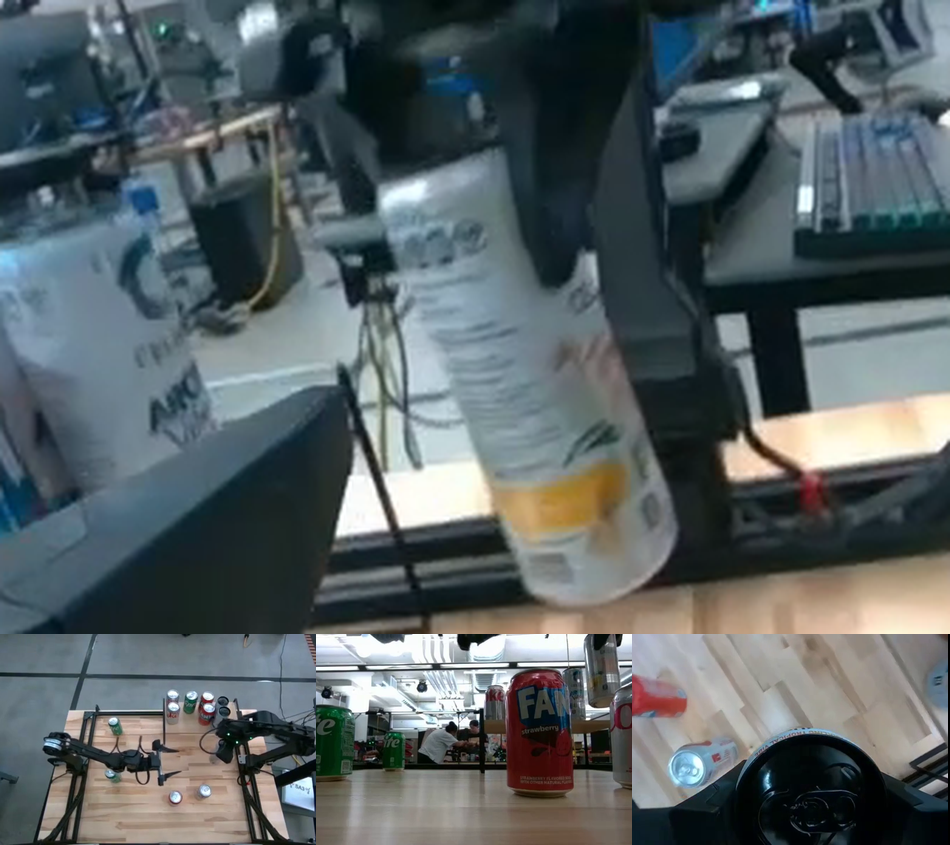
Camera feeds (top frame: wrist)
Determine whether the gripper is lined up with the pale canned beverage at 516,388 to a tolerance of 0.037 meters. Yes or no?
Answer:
No.
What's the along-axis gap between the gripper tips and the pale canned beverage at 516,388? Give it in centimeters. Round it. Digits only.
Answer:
16
